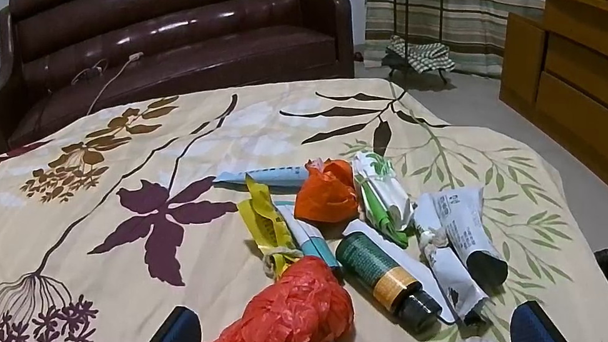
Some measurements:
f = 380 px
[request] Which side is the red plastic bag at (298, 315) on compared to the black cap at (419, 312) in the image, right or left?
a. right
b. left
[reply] b
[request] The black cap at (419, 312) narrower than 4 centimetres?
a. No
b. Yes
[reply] b
